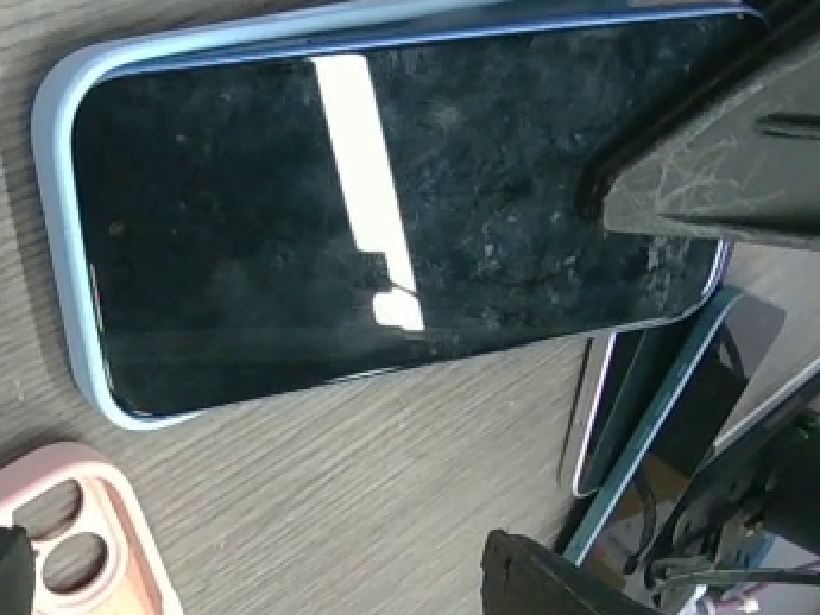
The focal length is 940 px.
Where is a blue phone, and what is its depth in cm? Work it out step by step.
Position in the image: (329, 207)
Edge pixels: (407, 36), (457, 358)
Apparent size = √((457 − 407)² + (358 − 36)²) = 326 px
Actual size ≈ 6.8 cm
Distance = focal length × actual size / apparent size = 940 × 6.8 / 326 = 19.6 cm
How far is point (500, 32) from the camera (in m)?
0.174
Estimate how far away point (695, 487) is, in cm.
43.1
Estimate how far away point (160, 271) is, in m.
0.174
